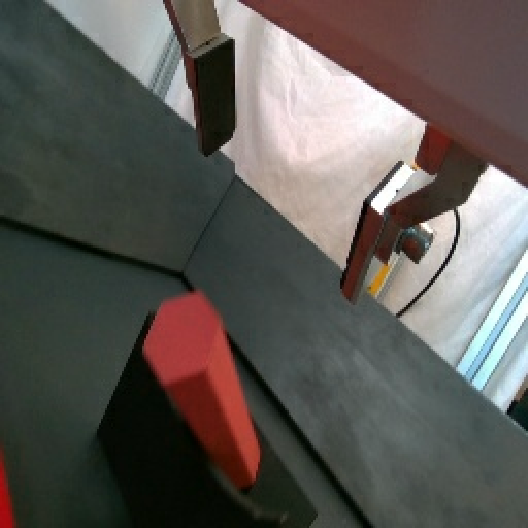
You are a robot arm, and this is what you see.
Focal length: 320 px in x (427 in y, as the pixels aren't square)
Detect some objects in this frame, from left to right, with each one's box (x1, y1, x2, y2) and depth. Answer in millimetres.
black block: [99, 318, 316, 528]; 178 mm
red object: [144, 293, 260, 489]; 131 mm

